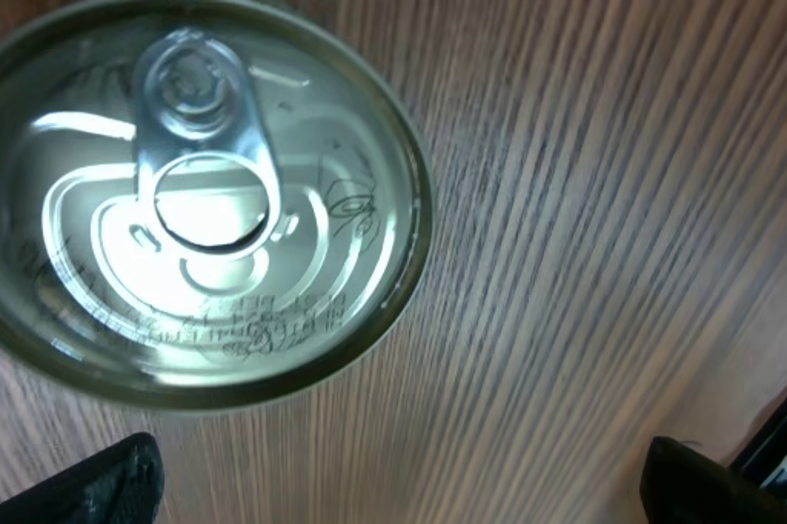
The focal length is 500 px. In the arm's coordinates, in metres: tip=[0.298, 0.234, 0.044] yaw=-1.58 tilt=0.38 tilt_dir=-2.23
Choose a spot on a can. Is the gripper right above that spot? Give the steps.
Can: at (177, 117)
Going straight down, the gripper lands at: (343, 285)
Error right in the picture ≈ -0.029 m
Error up in the picture ≈ 0.052 m
Picture right, in the arm's axes = (cos(yaw), sin(yaw)) = (cos(-1.58), sin(-1.58)) = (-0.009, -1.000)
Picture up, in the arm's axes = (-sin(yaw), cos(yaw)) = (1.000, -0.009)
Move = error right × picture right + error up × picture up = -0.029 × (-0.009, -1.000) + 0.052 × (1.000, -0.009) = (0.052, 0.029) m
Goal = tip + move = (0.298, 0.234) + (0.052, 0.029) = (0.350, 0.263) m
Distance to move = √(0.052² + 0.029²) = 0.060 m
Lined up (within 0.02 m)? 0.060 ≥ 0.02, so no
